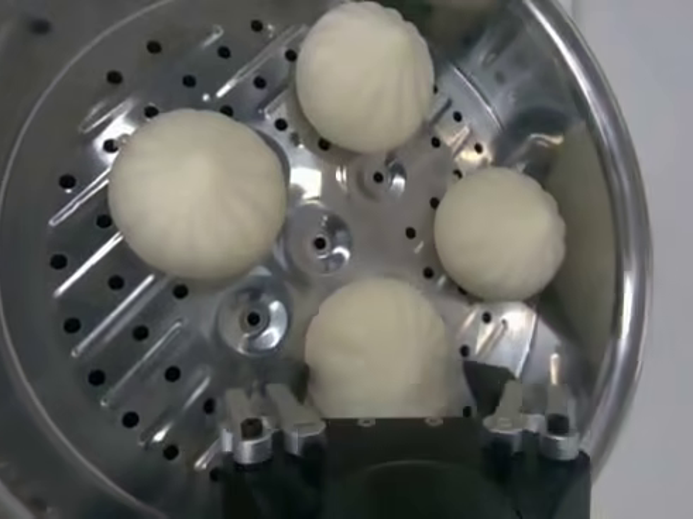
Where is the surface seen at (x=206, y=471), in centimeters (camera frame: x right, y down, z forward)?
(-6.4, 9.8, 21.4)

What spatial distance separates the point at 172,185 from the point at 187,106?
0.07 metres

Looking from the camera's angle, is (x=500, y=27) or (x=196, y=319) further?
(x=500, y=27)

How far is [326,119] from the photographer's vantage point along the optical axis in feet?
0.76

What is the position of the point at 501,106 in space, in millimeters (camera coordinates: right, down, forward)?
(93, -92, 276)

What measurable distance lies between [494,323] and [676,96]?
31.9 centimetres

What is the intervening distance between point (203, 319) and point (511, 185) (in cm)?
17.4

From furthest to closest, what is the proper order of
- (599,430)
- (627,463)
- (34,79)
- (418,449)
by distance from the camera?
1. (627,463)
2. (599,430)
3. (34,79)
4. (418,449)

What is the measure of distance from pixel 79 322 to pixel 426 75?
0.657 feet

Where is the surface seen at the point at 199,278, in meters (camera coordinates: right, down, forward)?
(-0.064, 0.008, 0.207)

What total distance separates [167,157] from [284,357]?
108 mm

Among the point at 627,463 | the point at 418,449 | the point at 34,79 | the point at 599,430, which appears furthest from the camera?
the point at 627,463

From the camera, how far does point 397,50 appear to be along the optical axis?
0.723 feet

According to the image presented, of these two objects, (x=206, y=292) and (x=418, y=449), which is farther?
(x=206, y=292)

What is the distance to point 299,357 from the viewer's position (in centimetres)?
23.5

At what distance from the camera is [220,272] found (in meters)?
0.20

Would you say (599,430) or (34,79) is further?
(599,430)

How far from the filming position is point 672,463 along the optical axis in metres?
0.35

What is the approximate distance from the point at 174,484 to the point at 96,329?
0.08 metres

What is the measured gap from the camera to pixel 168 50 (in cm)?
23.8

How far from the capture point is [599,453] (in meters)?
0.23

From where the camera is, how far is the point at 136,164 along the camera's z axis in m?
0.19

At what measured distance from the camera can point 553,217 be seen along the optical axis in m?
0.24
